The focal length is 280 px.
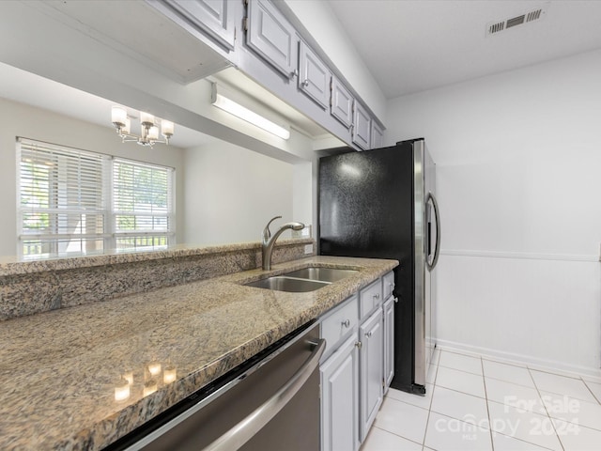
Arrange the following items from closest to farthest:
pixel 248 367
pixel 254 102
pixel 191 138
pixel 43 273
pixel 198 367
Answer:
pixel 198 367 → pixel 248 367 → pixel 43 273 → pixel 254 102 → pixel 191 138

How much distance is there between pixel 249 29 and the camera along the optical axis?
3.46 feet

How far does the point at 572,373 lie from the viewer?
219 cm

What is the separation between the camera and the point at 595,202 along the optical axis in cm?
214

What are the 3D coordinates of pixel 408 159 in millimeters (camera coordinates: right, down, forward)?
(769, -470, 1970)

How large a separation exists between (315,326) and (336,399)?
0.41 m

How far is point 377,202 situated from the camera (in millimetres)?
2111

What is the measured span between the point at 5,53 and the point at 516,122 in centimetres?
319

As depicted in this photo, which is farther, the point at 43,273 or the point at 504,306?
the point at 504,306

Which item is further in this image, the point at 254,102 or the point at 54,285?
the point at 254,102

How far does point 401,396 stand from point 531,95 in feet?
8.69

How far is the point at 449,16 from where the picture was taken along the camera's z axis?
1.77 metres

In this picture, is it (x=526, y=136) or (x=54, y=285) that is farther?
(x=526, y=136)

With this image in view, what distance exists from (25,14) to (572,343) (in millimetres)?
3601

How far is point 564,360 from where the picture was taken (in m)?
2.23

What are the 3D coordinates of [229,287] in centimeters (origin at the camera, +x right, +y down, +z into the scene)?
(-31, 27, 122)

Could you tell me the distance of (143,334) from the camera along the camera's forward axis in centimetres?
68

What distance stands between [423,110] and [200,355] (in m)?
2.99

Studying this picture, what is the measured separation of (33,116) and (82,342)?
154 inches

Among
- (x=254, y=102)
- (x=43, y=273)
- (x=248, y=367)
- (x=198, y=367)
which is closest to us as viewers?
(x=198, y=367)

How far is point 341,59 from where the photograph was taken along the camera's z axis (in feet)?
5.87

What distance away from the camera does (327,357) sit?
42.1 inches

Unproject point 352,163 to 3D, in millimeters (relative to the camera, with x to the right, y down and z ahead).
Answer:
(420, -503, 2238)
